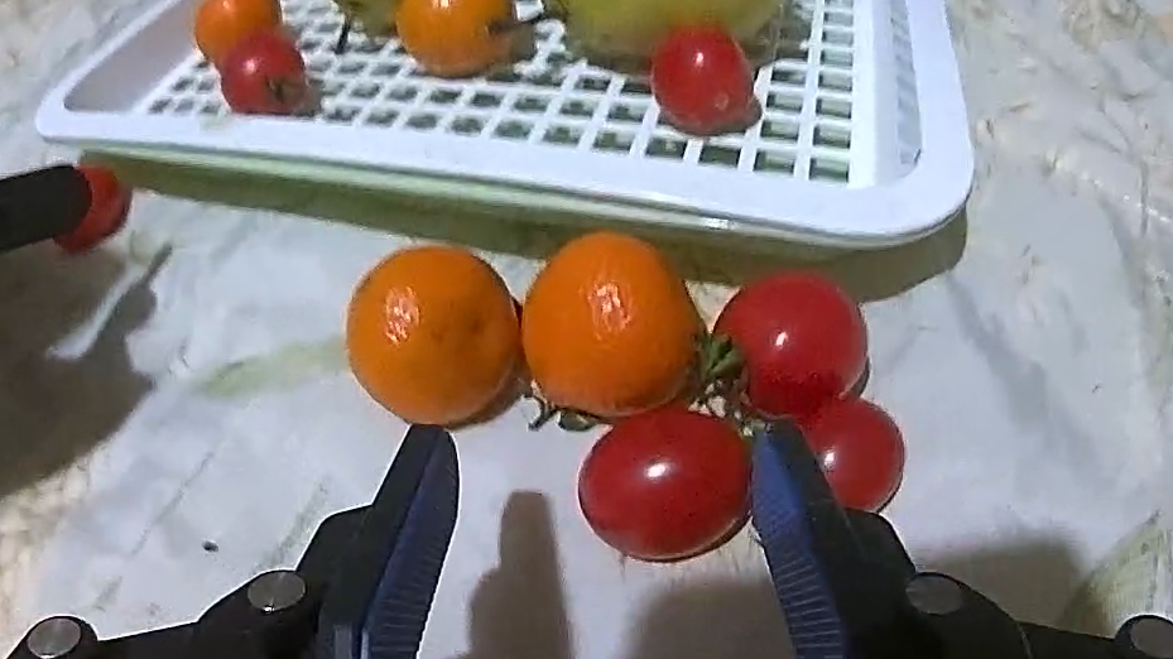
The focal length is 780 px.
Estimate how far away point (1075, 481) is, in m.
0.14
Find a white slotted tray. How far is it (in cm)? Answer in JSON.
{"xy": [857, 150], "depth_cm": 21.6}
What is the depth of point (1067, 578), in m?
0.12
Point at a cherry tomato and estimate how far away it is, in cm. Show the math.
Location: (794, 327)
Edge pixels: (767, 277), (825, 403)
Size in pixels = √((825 - 767)² + (403 - 277)²) = 139 px
True size ≈ 2.9 cm
Distance = focal length × true size / size in pixels = 780 × 2.9 / 139 = 16.3 cm
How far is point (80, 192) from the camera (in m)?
0.18
